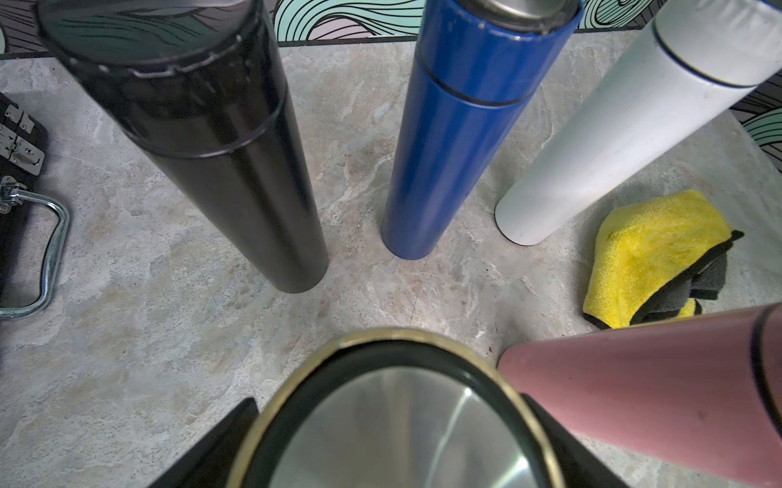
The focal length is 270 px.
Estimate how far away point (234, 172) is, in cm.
10.9
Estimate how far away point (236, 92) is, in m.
0.088
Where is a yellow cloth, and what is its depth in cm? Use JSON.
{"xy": [658, 234], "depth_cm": 28.4}
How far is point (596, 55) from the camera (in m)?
0.468
